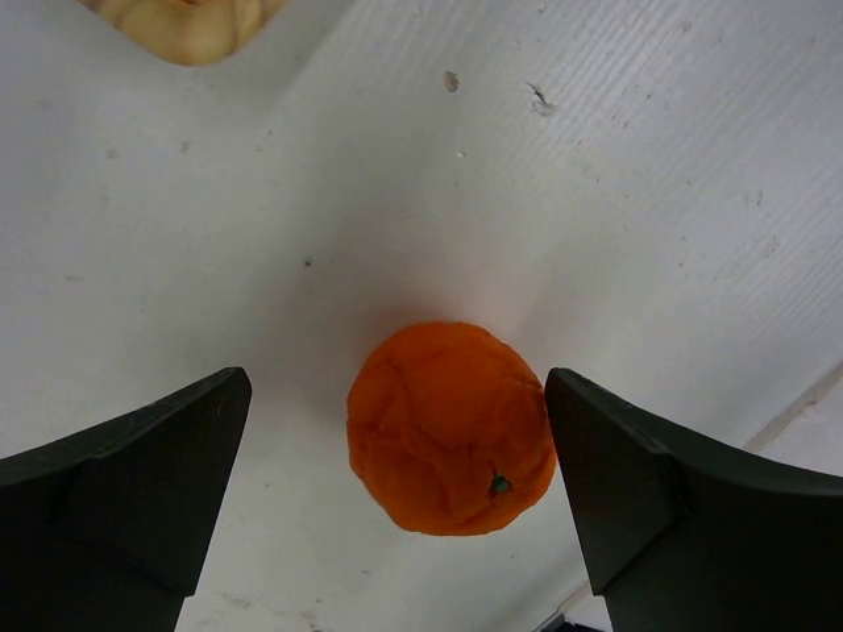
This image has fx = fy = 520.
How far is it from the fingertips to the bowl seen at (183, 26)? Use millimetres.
Measured at the fingertips, my distance to the bowl seen at (183, 26) is 98 mm.
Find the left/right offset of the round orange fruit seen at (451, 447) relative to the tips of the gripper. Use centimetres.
To be in line with the round orange fruit seen at (451, 447), the fingertips should slide 1.5 cm to the right.
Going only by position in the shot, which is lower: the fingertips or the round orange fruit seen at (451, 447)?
The round orange fruit seen at (451, 447) is lower in the shot.
